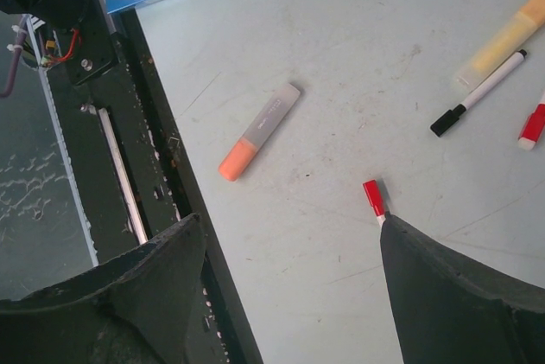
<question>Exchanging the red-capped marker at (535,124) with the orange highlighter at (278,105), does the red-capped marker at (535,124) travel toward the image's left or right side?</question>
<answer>Left.</answer>
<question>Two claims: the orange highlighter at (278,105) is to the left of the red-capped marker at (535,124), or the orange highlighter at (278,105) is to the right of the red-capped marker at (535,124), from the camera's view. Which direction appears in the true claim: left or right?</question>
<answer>Left.</answer>
